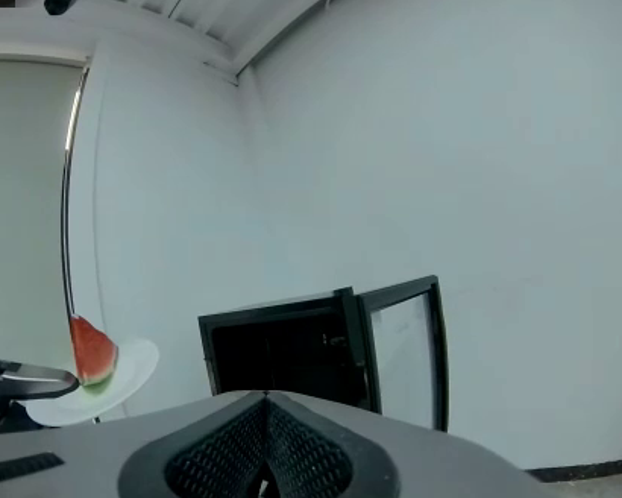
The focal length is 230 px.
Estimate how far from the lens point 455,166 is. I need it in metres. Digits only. 0.865
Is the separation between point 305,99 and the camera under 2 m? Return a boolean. True
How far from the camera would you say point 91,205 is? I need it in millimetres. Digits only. 625
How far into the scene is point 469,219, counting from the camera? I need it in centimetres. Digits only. 84.1
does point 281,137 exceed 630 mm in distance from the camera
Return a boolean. True
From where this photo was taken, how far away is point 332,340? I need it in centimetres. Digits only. 49.9
